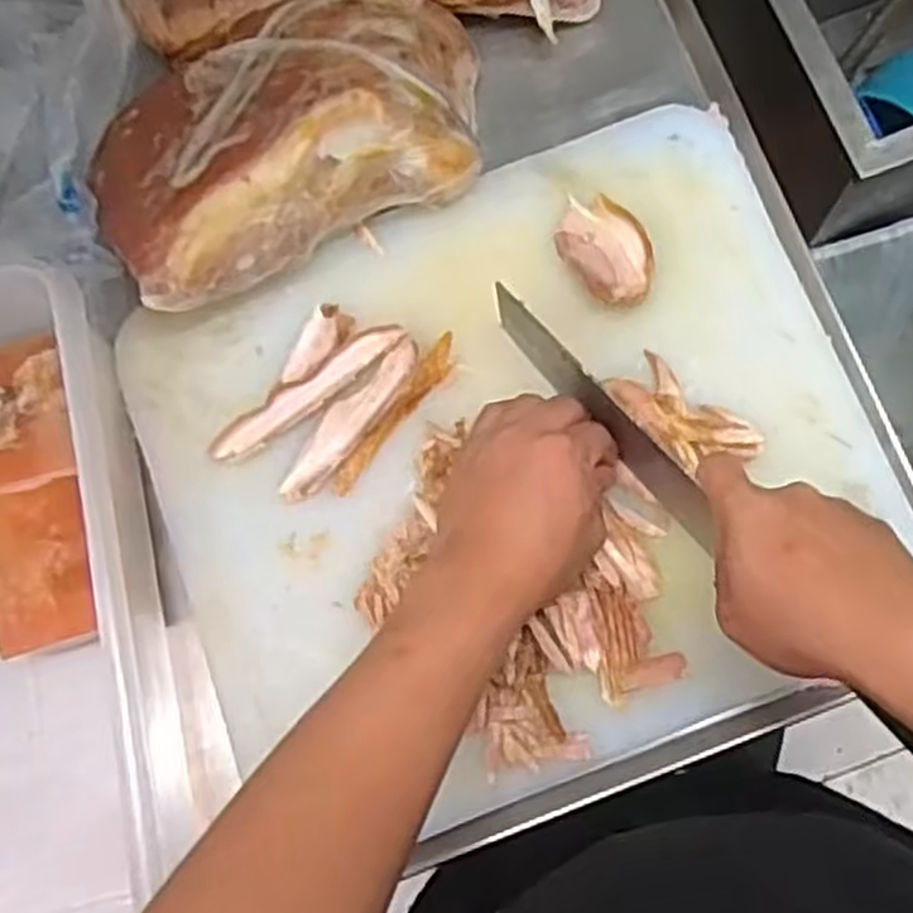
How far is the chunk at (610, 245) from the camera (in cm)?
56.5
